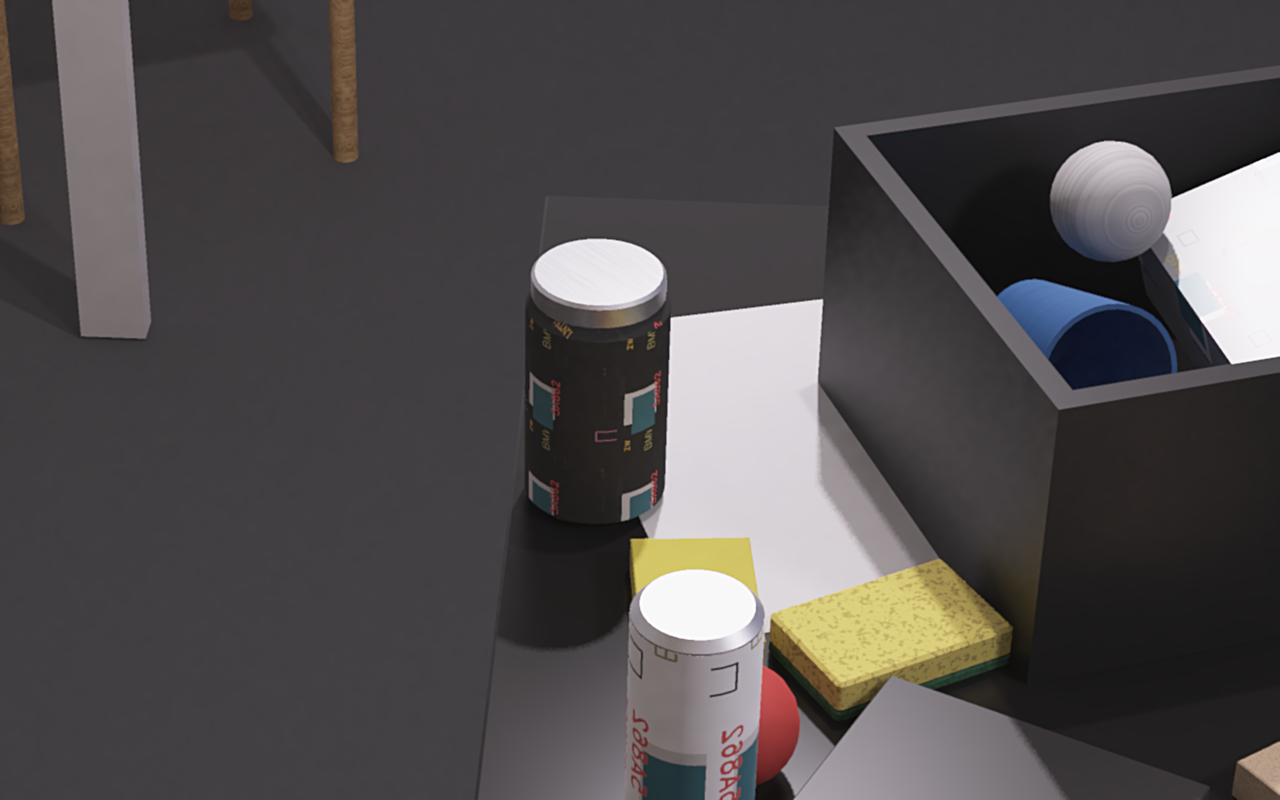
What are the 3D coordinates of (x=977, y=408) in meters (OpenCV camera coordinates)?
(0.175, 0.004, 1.632)

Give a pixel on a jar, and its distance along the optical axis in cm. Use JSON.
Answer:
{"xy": [596, 382], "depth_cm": 167.6}

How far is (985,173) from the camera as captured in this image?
180.4 centimetres

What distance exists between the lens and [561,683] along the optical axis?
5.311ft

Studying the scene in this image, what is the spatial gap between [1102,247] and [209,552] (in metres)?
1.35

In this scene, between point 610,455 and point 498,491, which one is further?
point 498,491

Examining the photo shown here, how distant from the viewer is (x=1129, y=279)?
1.88m

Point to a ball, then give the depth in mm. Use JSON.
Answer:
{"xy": [1111, 201], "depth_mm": 1716}

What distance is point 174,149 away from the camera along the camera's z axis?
353.2 centimetres

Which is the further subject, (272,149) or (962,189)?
(272,149)

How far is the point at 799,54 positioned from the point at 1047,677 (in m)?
2.21

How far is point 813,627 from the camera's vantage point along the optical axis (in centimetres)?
162.2

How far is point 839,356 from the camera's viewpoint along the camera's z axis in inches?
71.64

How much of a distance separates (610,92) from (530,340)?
2.01 metres

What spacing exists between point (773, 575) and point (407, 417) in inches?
56.03

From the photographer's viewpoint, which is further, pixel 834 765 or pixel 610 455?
pixel 610 455

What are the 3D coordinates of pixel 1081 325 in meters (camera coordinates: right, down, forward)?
(0.244, -0.041, 1.746)

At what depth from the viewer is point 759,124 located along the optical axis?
11.861 ft

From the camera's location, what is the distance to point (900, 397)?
1736mm
